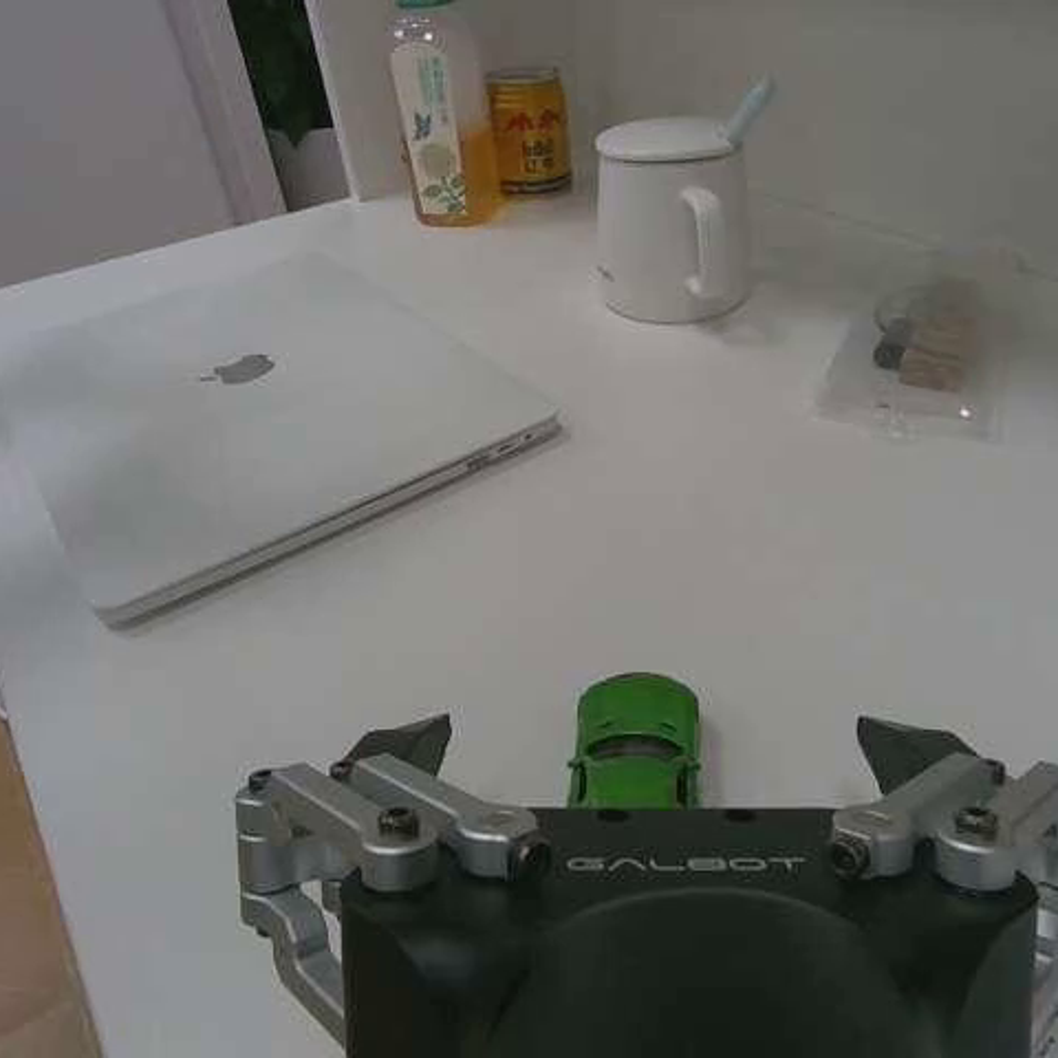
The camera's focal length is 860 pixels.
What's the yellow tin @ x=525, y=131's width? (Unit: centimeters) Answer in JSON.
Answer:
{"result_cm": 5.6}
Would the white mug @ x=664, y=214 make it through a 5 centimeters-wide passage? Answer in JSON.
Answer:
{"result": false}
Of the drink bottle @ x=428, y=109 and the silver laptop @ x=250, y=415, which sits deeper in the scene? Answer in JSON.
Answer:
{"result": "drink bottle"}
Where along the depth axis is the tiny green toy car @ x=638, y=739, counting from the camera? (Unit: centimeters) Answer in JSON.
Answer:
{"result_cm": 23.3}
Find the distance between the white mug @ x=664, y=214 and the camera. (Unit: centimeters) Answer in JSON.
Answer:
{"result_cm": 44.0}
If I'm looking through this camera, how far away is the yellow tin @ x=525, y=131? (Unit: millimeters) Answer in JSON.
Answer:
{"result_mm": 633}
